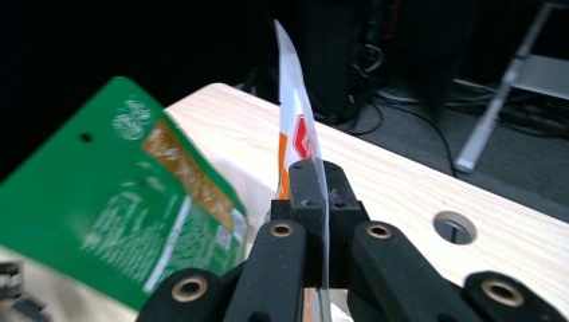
**Farther one, point (240,108) or the green pouch at pixel (129,216)?**
point (240,108)

**How far back from the lens is point (62,15) in mm?**
758

**What's the depth to point (452,258) in mm?**
331

**Please verify whether the lens is less than 600 mm from point (537,267). Yes or no?**
yes

